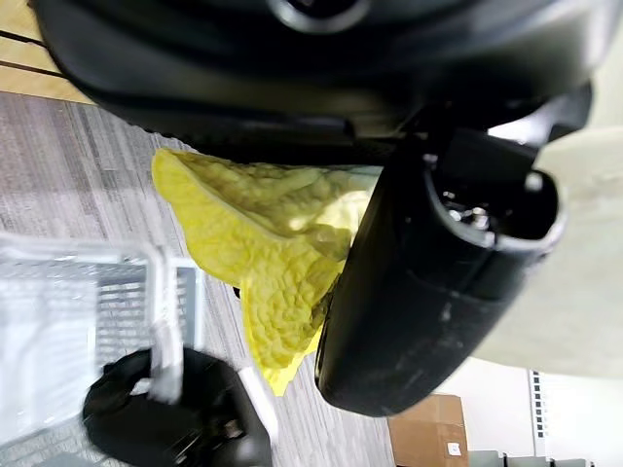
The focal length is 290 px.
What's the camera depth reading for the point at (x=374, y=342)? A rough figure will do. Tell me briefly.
7 cm.

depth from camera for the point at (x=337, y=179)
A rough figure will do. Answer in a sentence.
I'd say 9 cm.

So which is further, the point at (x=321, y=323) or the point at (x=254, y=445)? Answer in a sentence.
The point at (x=254, y=445) is further away.

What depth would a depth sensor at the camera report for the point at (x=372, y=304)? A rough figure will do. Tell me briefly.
6 cm or so.

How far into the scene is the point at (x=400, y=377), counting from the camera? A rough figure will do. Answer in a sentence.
The point at (x=400, y=377) sits about 7 cm away.

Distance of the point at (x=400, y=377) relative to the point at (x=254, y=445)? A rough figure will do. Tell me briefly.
Estimated: 17 cm.

